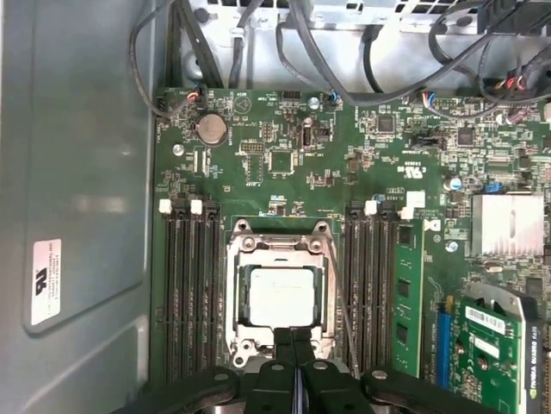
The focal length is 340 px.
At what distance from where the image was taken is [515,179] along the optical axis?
24.3cm

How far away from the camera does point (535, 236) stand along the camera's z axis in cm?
23.3

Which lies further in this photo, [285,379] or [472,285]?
[472,285]

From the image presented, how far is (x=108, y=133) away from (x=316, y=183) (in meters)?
0.134

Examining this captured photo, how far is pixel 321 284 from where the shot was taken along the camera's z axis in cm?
23.6

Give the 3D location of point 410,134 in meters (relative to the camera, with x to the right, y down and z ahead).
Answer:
(0.097, -0.054, 0.242)

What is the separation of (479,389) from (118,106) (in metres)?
0.263

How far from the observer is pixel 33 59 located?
0.118 m

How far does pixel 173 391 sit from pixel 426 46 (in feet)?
0.915

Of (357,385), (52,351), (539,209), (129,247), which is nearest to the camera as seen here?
(357,385)

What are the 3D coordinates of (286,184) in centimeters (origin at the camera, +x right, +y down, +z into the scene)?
(0.9, -1.9, 24.0)

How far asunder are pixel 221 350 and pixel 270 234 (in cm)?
8.8

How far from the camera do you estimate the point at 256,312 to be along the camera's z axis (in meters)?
0.230

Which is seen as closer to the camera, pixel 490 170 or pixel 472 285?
pixel 472 285

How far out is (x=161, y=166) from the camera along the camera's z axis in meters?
0.239

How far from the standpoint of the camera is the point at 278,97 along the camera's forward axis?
24.1cm

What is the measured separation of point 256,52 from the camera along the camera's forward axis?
0.256m

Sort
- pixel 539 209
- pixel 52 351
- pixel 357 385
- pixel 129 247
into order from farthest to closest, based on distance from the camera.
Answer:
pixel 539 209 → pixel 129 247 → pixel 52 351 → pixel 357 385

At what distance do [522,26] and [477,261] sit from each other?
149mm

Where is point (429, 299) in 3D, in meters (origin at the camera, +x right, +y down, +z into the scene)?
(0.110, 0.063, 0.241)

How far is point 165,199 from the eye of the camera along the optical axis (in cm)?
22.1

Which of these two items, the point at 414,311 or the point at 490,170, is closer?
the point at 414,311

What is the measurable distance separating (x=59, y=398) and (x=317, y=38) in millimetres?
265
